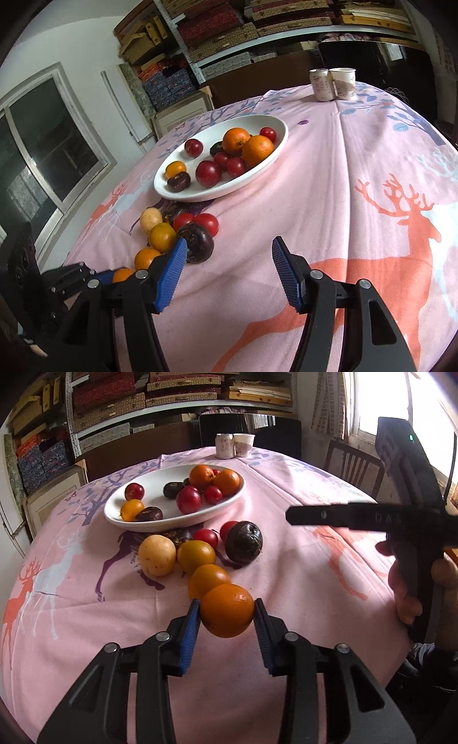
| the spot at <120, 564> rearward offset from the orange at <227, 613> (centimetres) | 9.6 |
| the spot at <92, 604> depth from viewpoint (centimetres) | 15.4 |
| camera-to-spot at <233, 652> distance (centimetres) | 12.4 |
| measured depth of the spot at <228, 480> (centimetres) | 26.8 |
| distance camera to the spot at <175, 424> (centimetres) | 93.6 |
